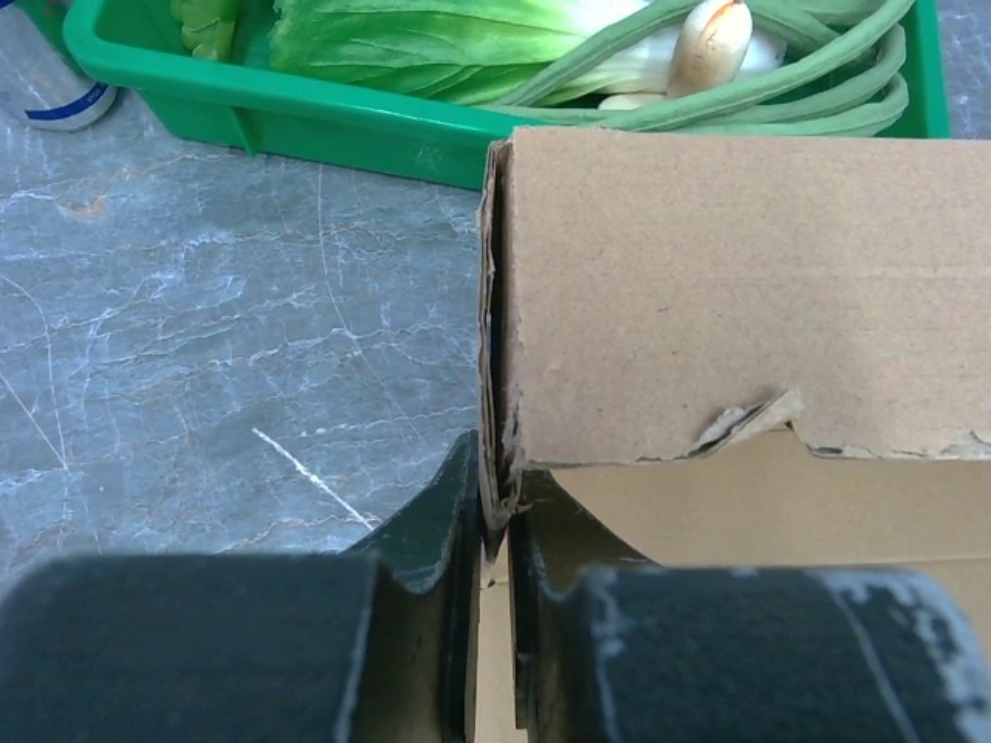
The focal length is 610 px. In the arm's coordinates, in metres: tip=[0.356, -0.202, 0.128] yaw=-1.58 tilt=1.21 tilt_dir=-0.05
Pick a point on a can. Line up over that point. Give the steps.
Can: at (47, 92)
Going straight down, the gripper lands at: (495, 452)
Gap right in the picture: about -0.192 m
Gap up in the picture: about 0.177 m
Picture right, in the arm's axes = (cos(yaw), sin(yaw)) = (cos(-1.58), sin(-1.58)) = (-0.009, -1.000)
Picture up, in the arm's axes = (-sin(yaw), cos(yaw)) = (1.000, -0.009)
Move = gap right * picture right + gap up * picture up = -0.192 * (-0.009, -1.000) + 0.177 * (1.000, -0.009) = (0.179, 0.190) m
Target = tip + move = (0.356, -0.202) + (0.179, 0.190) = (0.535, -0.012) m
Distance to move = sqrt(0.179^2 + 0.190^2) = 0.261 m
Lined up before the move (within 0.02 m)? 0.261 >= 0.02, so no
